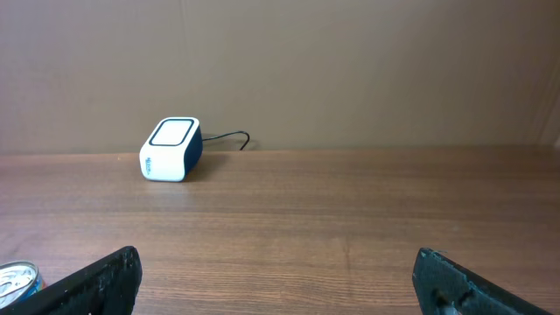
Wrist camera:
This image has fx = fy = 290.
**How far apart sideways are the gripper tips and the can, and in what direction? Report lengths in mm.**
262 mm to the left

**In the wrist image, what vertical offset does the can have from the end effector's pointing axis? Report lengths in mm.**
166 mm down

